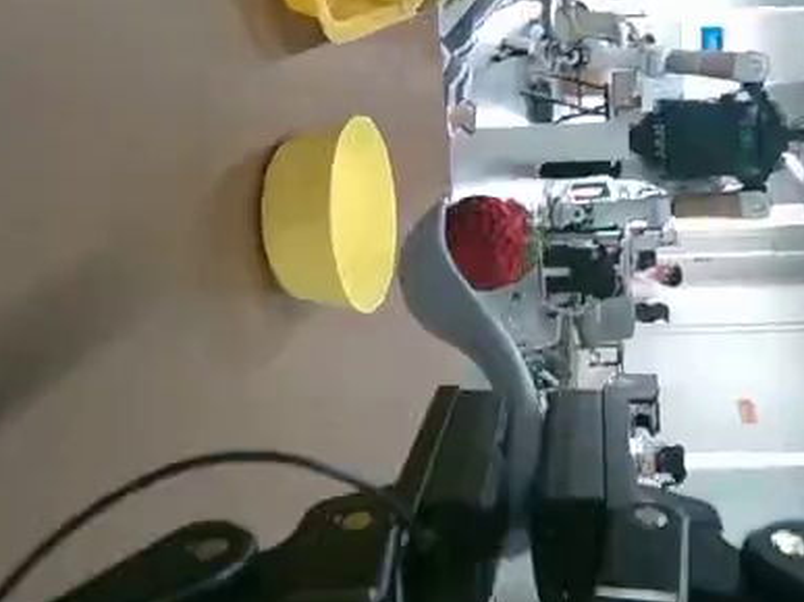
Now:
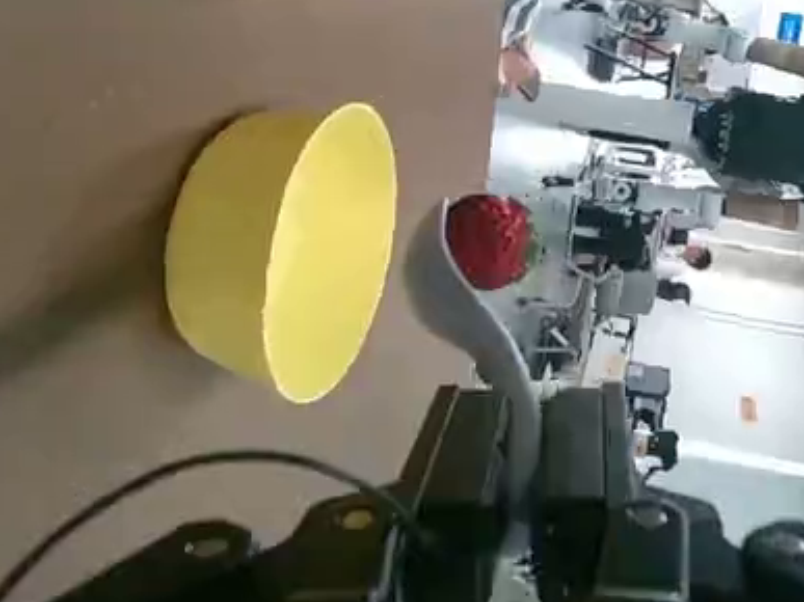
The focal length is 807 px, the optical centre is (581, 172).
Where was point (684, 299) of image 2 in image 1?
[664, 318]
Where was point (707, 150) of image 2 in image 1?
[646, 160]
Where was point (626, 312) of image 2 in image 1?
[610, 340]
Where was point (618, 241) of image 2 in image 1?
[589, 275]
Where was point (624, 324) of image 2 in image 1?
[611, 353]
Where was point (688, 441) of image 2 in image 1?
[696, 453]
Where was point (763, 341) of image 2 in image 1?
[747, 342]
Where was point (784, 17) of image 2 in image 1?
[705, 31]
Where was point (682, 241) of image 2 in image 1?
[651, 264]
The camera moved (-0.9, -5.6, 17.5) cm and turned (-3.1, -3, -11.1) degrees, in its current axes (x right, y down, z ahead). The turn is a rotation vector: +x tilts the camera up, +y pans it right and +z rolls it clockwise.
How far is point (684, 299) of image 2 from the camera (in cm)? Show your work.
Same point in image 1: (664, 318)
Lens distortion: small
With the camera's turn undone = (664, 318) rotated by (3.1, 3, 11.1) degrees = (680, 292)
Disparity in y = 292 − 299 = -7 px, too small to triangulate
Estimated depth ≈ 718.6 cm
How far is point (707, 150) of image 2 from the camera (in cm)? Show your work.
Same point in image 1: (646, 160)
Lens distortion: small
With the camera's turn undone = (646, 160) rotated by (3.1, 3, 11.1) degrees = (694, 133)
Disparity in y = 133 − 150 = -17 px
Pixels from centre = 133 − 172 = -39 px
Depth = (focal length × move down − pixels from centre × move ahead) ÷ disparity = (807 × (-5.6) − (-39) × 17.5) ÷ (-17) = (-4519.2 − (-682.5)) ÷ (-17) = -3836.7 ÷ (-17) = 225.7 cm
